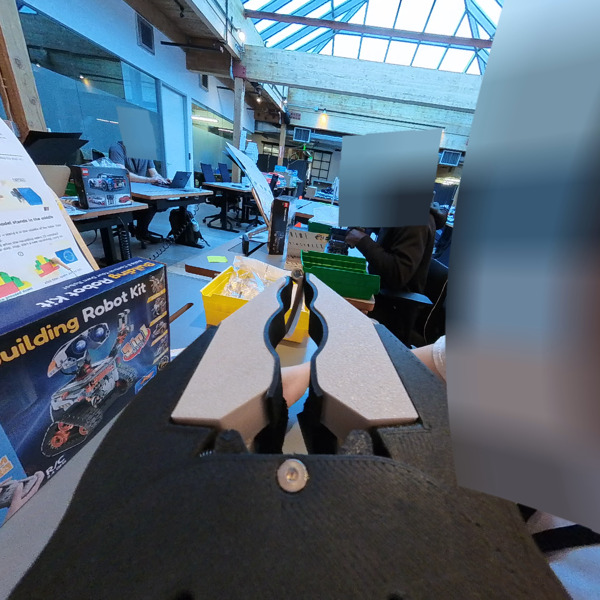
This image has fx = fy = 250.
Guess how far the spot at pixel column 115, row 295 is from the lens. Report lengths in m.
0.346
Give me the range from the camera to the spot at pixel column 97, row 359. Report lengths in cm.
34.5
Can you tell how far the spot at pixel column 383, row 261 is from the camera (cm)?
112.7
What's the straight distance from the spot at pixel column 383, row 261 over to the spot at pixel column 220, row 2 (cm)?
615.1
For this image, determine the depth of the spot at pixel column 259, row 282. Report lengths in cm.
73.9
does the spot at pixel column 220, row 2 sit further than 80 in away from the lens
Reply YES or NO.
YES
